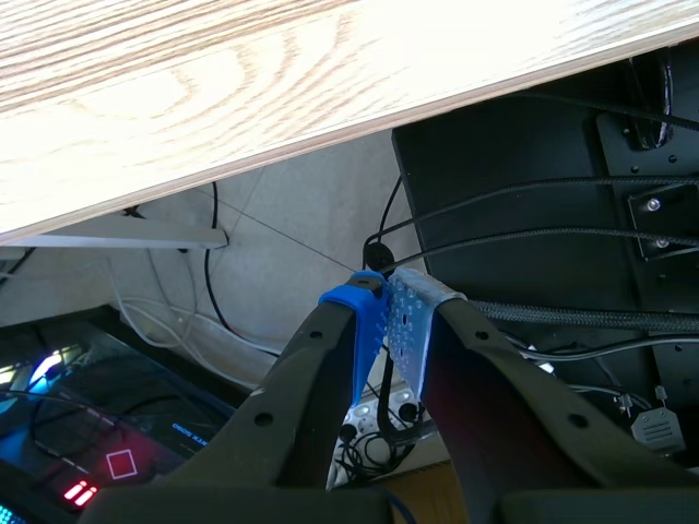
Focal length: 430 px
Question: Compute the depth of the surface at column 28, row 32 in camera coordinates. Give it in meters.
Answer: 0.139

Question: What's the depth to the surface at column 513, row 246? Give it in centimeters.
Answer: 36.3

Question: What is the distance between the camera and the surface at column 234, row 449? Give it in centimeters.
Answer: 6.1

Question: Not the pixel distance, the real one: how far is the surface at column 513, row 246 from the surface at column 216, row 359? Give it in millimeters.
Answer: 753

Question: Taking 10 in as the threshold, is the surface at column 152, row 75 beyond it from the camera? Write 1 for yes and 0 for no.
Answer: 0

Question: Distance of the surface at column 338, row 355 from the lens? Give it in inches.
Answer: 3.6

